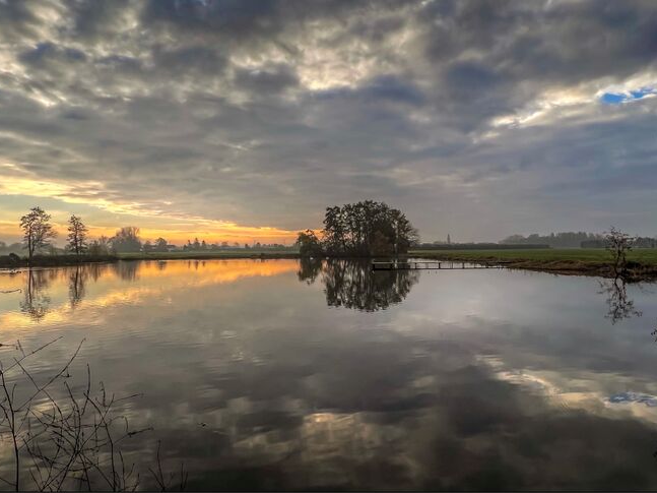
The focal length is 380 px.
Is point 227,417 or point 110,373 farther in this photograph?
point 110,373

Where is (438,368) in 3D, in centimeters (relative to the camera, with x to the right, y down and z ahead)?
(468, 522, 1616)

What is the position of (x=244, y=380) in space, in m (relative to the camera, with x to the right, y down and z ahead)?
(-3.32, 5.31, 15.07)

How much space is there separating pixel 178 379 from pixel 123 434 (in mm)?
4503

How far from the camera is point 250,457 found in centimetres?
928

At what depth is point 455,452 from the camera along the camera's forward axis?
9.24 metres

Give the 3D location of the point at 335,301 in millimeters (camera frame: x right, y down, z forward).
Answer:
(720, 5506, 37764)

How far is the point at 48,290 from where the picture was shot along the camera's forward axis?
155 ft

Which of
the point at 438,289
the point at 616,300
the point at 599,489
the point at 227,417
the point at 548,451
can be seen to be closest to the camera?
the point at 599,489

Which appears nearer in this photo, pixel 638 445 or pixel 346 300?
pixel 638 445

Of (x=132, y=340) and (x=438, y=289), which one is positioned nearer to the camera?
(x=132, y=340)

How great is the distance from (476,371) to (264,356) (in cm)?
967

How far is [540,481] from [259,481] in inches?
239

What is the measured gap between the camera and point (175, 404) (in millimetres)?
12827

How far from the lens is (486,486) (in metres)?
7.94

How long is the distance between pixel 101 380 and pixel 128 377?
99 cm

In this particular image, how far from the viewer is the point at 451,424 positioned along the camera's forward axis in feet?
35.3

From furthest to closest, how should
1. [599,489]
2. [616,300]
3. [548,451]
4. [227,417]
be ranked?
[616,300]
[227,417]
[548,451]
[599,489]

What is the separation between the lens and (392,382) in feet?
47.6

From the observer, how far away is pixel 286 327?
998 inches

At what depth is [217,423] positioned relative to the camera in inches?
441

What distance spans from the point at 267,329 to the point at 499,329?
580 inches

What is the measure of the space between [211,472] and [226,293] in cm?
3786
